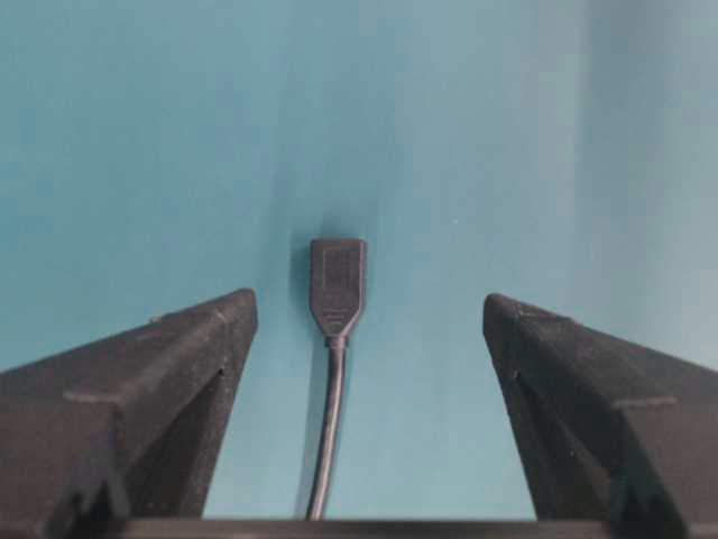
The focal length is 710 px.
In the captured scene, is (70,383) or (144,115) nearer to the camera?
(70,383)

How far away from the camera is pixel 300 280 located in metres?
0.247

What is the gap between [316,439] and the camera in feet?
0.808

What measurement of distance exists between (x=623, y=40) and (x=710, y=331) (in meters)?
0.107

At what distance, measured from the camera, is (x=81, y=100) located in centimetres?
24.7

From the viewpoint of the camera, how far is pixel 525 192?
0.249 m

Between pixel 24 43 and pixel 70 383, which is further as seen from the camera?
pixel 24 43

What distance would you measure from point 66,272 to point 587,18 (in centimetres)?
20.1

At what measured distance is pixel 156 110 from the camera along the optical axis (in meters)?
0.247

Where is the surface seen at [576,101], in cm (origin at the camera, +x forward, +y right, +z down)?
(25.0, 8.0, -5.7)

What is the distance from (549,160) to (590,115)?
0.071 feet

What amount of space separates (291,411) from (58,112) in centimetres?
13.1

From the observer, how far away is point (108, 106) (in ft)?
0.809

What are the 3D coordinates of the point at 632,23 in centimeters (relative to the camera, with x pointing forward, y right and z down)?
(24.9, 10.0, -8.5)

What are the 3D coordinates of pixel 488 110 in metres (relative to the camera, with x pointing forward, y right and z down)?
(0.249, 0.049, -0.054)

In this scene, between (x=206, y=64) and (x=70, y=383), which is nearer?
(x=70, y=383)

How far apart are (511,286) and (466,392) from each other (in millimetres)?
40

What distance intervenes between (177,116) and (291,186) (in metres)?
0.046

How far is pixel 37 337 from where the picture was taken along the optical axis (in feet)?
0.801

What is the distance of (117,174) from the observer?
0.246 metres

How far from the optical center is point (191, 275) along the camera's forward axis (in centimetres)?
24.5
